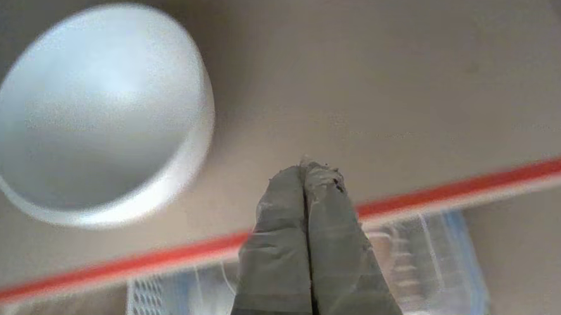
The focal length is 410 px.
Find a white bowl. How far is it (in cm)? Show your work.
Pixel: (103, 117)
Opposite edges: (65, 20), (132, 220)
Size in pixels = sqrt((132 - 65)**2 + (220 - 20)**2) = 211 px
Real size ~ 12.4 cm
Distance from the camera = focal length * real size / size in pixels = 410 * 12.4 / 211 = 24.1 cm
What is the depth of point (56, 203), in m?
0.208
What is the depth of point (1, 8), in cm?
33.3
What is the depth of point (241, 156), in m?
0.261
